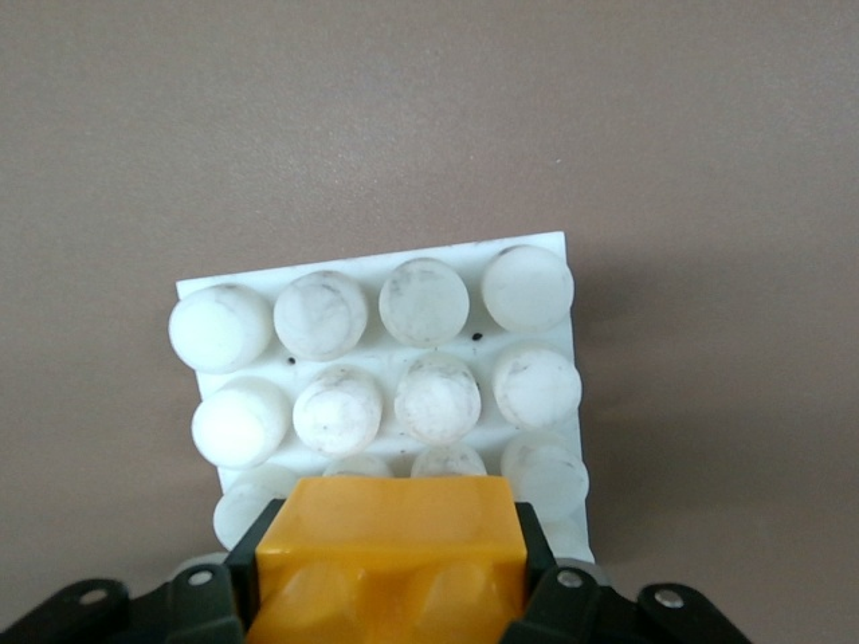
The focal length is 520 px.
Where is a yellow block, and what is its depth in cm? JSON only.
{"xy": [368, 560], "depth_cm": 11.5}
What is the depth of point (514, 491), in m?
0.158
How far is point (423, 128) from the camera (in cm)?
16.6
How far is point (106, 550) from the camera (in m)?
0.190
